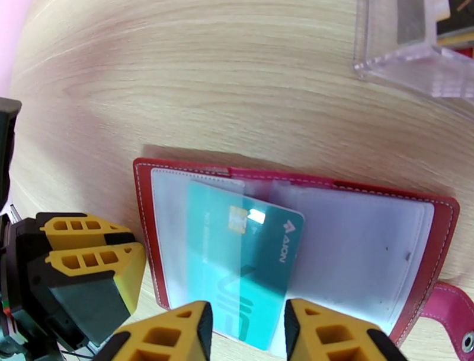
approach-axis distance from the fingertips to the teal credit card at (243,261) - 2.2 cm
